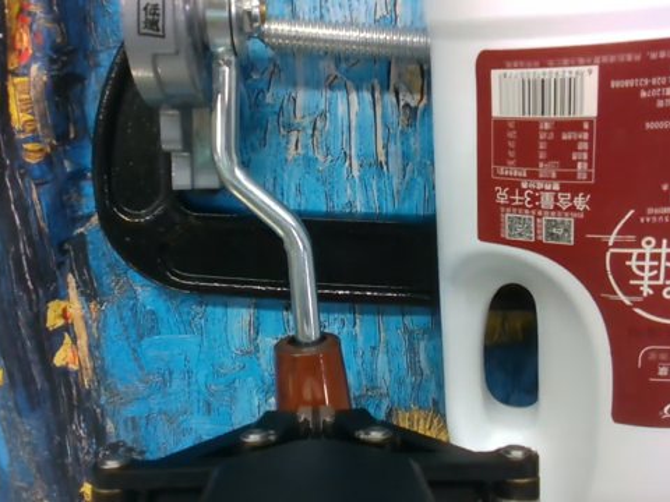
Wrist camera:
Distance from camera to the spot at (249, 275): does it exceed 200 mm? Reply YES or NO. YES
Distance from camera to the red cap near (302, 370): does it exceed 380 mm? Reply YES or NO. NO
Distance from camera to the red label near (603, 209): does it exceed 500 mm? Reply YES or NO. NO
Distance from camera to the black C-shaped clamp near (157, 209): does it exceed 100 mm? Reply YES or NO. YES
